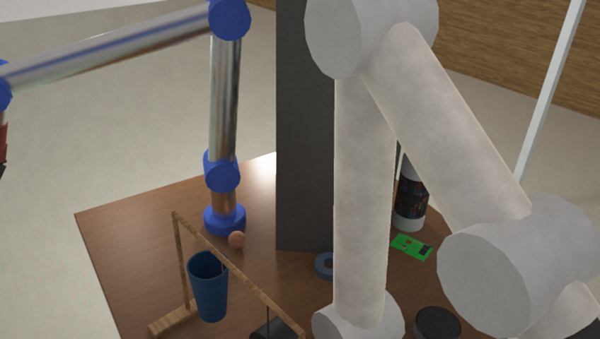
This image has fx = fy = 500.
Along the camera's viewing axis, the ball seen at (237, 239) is 111.0cm out.
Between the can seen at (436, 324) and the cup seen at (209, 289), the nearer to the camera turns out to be the cup.
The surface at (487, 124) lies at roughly 332.7cm from the camera.
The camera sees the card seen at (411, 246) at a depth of 115.5cm.
